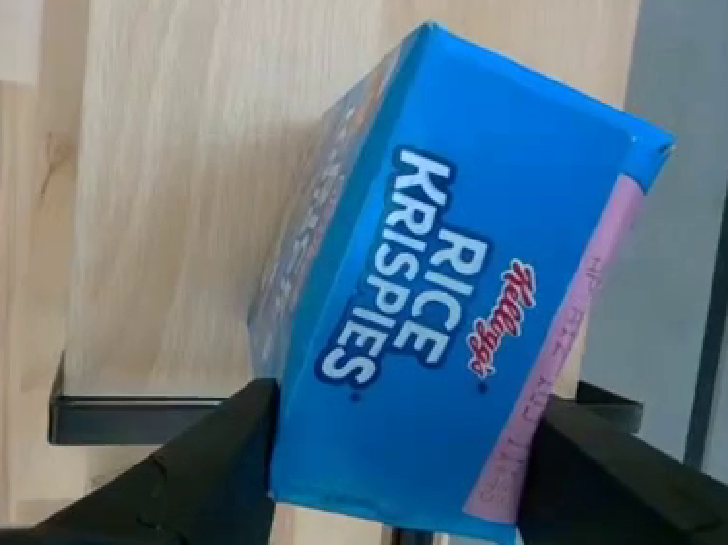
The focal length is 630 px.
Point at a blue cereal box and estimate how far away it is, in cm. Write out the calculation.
Location: (480, 173)
Edges: (344, 513), (522, 68)
Span in the image = √((522 - 344)² + (513 - 68)²) = 479 px
Real span ≈ 7.0 cm
Depth = focal length · real span / span in the image = 630 · 7.0 / 479 = 9.2 cm
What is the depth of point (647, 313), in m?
1.520
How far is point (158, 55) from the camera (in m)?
0.184
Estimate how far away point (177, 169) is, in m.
0.191
